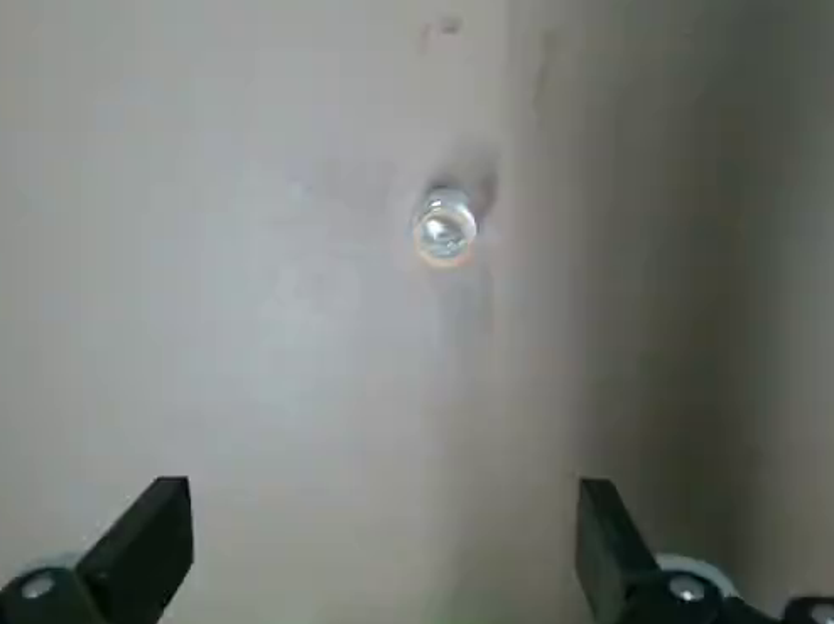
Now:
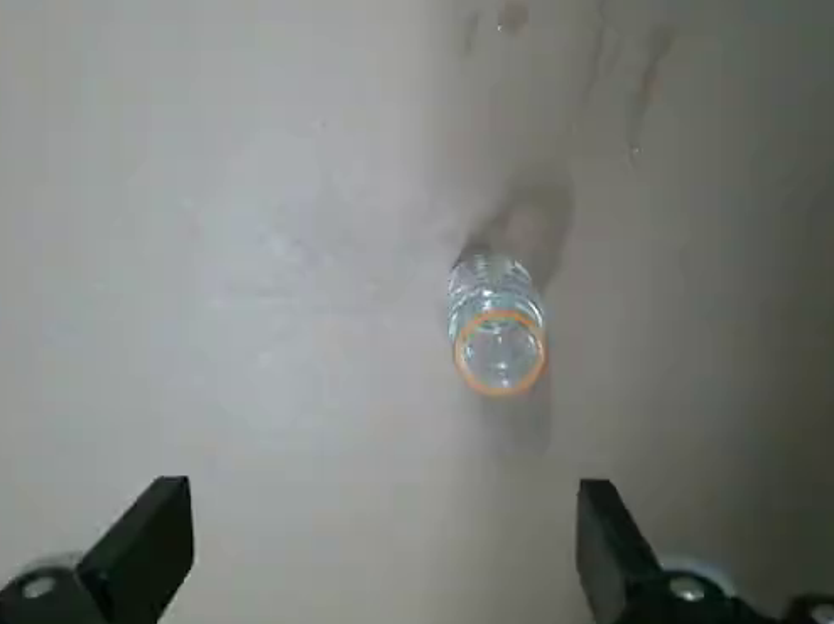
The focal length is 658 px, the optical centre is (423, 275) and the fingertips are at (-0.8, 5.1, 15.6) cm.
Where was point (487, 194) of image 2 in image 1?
[439, 150]
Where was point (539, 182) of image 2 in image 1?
[475, 140]
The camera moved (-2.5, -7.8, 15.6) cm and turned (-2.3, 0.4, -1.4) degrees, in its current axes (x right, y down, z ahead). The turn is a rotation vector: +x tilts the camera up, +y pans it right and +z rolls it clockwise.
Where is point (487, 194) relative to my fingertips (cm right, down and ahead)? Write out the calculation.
In image 1: (439, 150)
Lens distortion: small
Corrected for the turn = (439, 150) rotated by (2.3, -0.4, 1.4) degrees = (438, 123)
Disparity in y = 123 - 194 = -71 px
Pixels from centre = 123 - 275 = -152 px
Depth = (focal length * move down - pixels from centre * move ahead) / disparity = (658 * (-7.8) - (-152) * 15.6) / (-71) = (-5132.4 - (-2371.2)) / (-71) = -2761.2 / (-71) = 38.9 cm
Right of the camera = (x - centre x) * depth / focal length = (487 - 423) * 38.9 / 658 = 3.8 cm
Down from the camera = (y - centre y) * depth / focal length = (194 - 275) * 38.9 / 658 = -4.8 cm
From the fingertips = (right, down, depth) - fingertips = (3.8, -4.8, 38.9) - (-0.8, 5.1, 15.6) = (4.6, -9.9, 23.3) cm
Between the fingers? no
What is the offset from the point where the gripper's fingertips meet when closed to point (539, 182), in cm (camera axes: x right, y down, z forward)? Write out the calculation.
In image 1: (475, 140)
Lens distortion: small
Corrected for the turn = (475, 140) rotated by (2.3, -0.4, 1.4) degrees = (474, 114)
Disparity in y = 114 - 182 = -68 px
Pixels from centre = 114 - 275 = -161 px
Depth = (focal length * move down - pixels from centre * move ahead) / disparity = (658 * (-7.8) - (-161) * 15.6) / (-68) = (-5132.4 - (-2511.6)) / (-68) = -2620.8 / (-68) = 38.5 cm
Right of the camera = (x - centre x) * depth / focal length = (539 - 423) * 38.5 / 658 = 6.8 cm
Down from the camera = (y - centre y) * depth / focal length = (182 - 275) * 38.5 / 658 = -5.4 cm
From the fingertips = (right, down, depth) - fingertips = (6.8, -5.4, 38.5) - (-0.8, 5.1, 15.6) = (7.6, -10.5, 22.9) cm
Between the fingers? no
